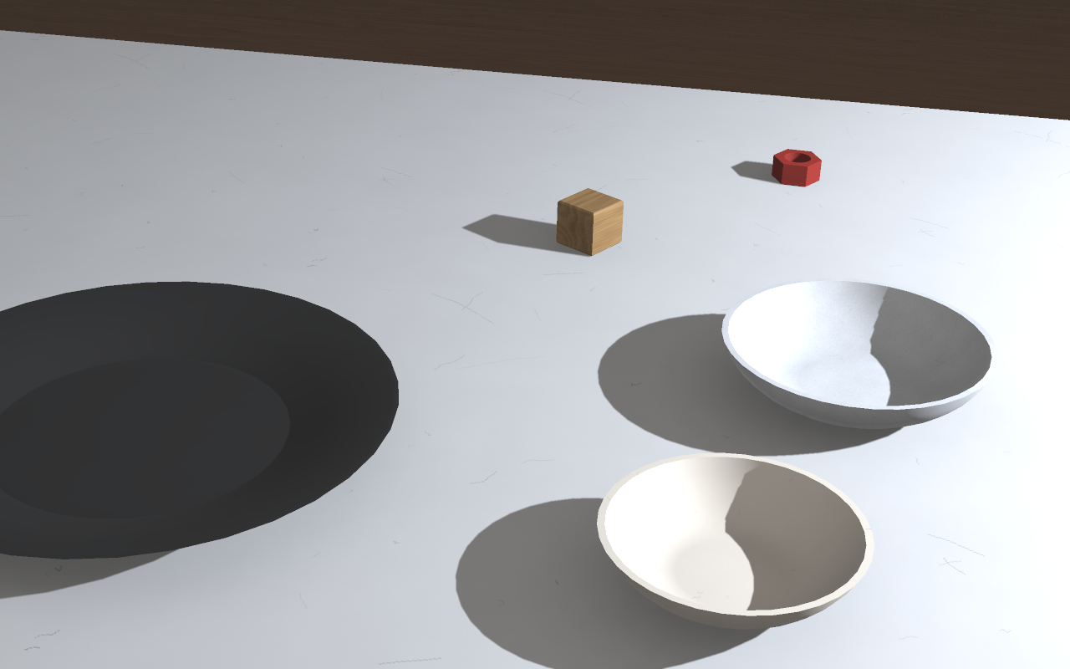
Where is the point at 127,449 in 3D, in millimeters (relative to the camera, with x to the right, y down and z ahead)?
(-176, 50, 665)

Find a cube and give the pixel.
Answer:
[589, 222]

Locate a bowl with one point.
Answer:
(735, 539)

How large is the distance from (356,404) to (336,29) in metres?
3.555

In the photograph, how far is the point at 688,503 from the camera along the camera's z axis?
62.6 cm

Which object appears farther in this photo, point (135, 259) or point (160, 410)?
point (135, 259)

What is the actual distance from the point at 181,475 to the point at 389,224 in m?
0.273

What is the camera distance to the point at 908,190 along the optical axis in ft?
3.100

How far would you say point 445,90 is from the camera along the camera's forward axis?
1.084 m

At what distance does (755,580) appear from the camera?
59.4 cm

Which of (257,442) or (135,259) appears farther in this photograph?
(135,259)

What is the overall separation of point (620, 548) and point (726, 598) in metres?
0.044

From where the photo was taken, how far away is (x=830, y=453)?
2.236 ft

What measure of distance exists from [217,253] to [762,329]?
0.994 feet

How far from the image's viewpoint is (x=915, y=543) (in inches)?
24.56

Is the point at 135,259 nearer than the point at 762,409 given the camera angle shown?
No

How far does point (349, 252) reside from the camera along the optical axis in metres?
0.851

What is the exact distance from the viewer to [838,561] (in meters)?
0.591

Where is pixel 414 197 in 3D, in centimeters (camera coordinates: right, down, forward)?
(-7.2, -8.1, 91.8)
